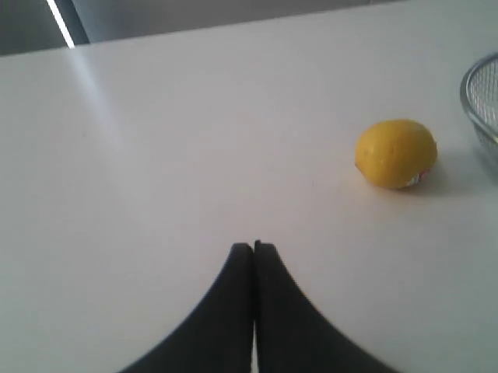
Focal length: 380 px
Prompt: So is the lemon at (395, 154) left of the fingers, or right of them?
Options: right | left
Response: right

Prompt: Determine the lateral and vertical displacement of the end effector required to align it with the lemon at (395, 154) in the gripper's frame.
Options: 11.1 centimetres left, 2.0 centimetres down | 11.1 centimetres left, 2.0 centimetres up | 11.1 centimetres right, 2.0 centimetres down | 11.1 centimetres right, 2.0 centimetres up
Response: 11.1 centimetres right, 2.0 centimetres down

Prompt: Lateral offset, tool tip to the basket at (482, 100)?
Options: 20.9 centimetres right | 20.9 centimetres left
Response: 20.9 centimetres right

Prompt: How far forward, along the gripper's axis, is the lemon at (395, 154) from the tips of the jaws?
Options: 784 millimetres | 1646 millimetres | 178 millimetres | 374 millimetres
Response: 178 millimetres

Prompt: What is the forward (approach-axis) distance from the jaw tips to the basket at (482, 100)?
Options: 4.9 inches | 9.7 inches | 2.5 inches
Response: 9.7 inches

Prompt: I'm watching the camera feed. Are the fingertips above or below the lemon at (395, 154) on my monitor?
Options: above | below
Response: below

